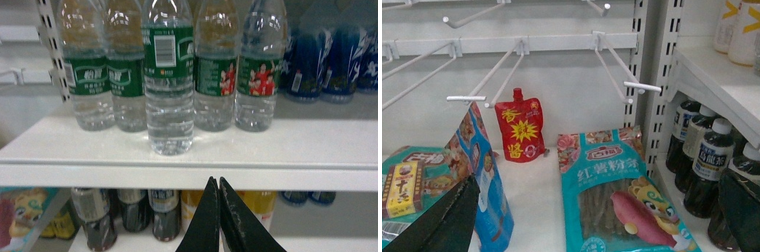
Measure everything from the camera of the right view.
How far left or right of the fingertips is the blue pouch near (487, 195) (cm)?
I'd say 12.9 cm to the left.
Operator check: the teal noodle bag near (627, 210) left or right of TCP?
Hmm, right.
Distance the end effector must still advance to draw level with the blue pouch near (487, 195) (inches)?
Looks like 9.7 in.
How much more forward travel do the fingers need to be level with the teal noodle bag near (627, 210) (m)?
0.264 m from the fingertips.
